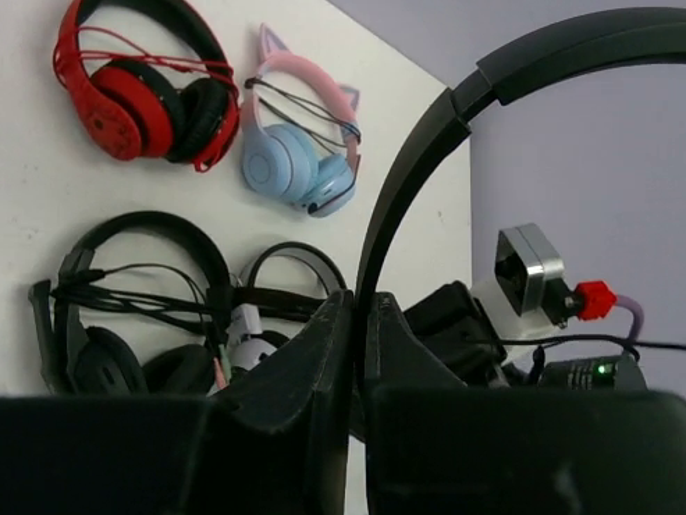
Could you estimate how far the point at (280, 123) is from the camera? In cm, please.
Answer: approx. 67.2 centimeters
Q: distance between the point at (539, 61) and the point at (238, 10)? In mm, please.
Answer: approx. 631 millimeters
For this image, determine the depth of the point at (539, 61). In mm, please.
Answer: approx. 93 millimeters
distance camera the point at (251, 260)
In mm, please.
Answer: approx. 617 millimeters
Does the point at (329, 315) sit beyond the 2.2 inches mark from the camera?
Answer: yes
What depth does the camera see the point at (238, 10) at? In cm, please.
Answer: approx. 64.5 centimeters
